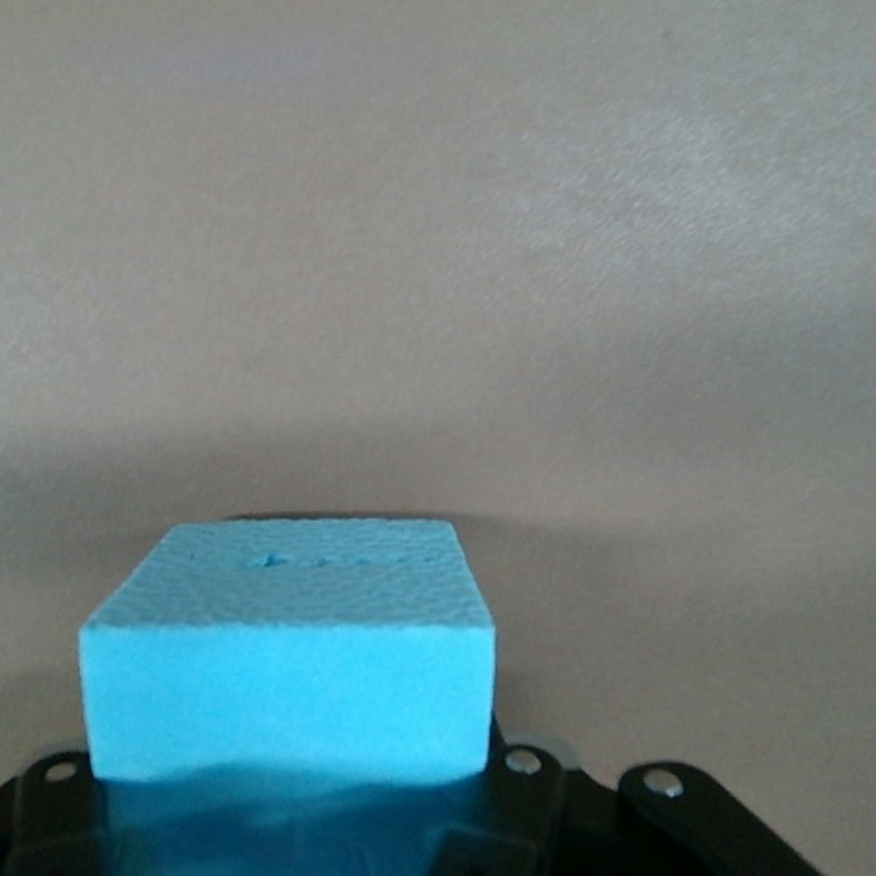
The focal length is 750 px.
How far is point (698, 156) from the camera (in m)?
0.16
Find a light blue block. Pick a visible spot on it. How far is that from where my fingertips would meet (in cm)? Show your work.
Where the fingertips would meet: at (312, 686), depth ≈ 16.4 cm
Light blue block: at (311, 647), depth ≈ 10.3 cm
Ahead = object depth − fingertip depth = 10.3 − 16.4 = -6.1 cm
Right of the fingertips ≈ 0.4 cm
Down from the fingertips ≈ -2.8 cm
Distance = √(ahead² + right² + down²) = √((-6.1)² + 0.4² + (-2.8)²) = 6.7 cm
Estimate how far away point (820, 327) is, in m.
0.16
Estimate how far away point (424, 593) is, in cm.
11.8
